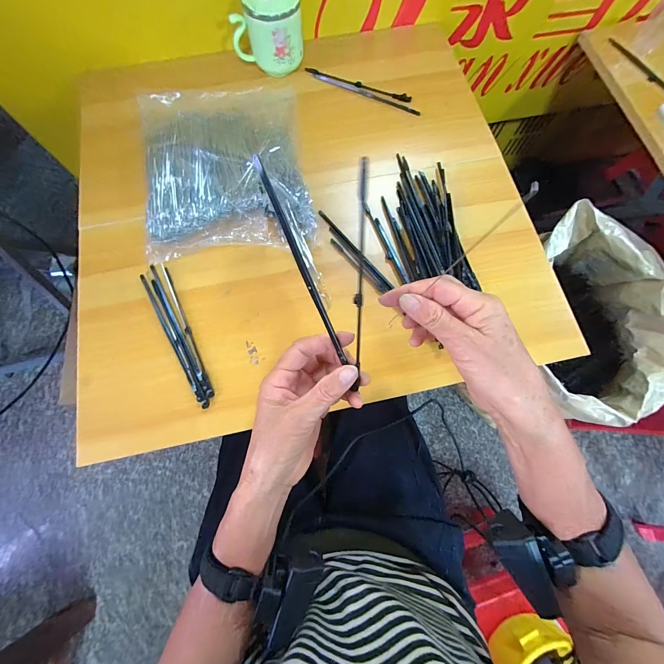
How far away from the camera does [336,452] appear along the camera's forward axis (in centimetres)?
44.8

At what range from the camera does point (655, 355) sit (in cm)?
50.5

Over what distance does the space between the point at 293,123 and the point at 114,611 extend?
1.10 meters

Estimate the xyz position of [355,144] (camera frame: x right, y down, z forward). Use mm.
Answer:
(35, -272, 436)

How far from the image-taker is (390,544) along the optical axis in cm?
40.0

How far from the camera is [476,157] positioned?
41.8 centimetres

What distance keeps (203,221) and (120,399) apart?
232mm

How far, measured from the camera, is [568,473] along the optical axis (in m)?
0.21

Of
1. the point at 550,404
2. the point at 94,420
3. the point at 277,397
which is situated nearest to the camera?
the point at 550,404

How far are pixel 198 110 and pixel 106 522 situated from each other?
37.04 inches

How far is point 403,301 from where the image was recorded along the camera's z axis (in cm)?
24.5

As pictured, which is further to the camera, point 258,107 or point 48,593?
point 48,593

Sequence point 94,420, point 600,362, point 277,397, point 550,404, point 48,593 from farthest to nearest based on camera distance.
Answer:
point 48,593 → point 600,362 → point 94,420 → point 277,397 → point 550,404

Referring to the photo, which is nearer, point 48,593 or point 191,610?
point 191,610

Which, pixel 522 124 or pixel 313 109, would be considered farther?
pixel 522 124

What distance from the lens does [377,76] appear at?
471mm

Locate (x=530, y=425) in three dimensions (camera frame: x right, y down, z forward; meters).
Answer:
(0.134, 0.063, 0.202)

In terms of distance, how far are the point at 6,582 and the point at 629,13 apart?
1796mm

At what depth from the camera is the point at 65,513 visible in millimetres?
764

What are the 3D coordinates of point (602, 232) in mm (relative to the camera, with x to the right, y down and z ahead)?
(479, -176, 533)

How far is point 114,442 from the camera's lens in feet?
1.10

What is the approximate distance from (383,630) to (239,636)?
0.392 feet

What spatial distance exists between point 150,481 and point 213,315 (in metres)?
0.68
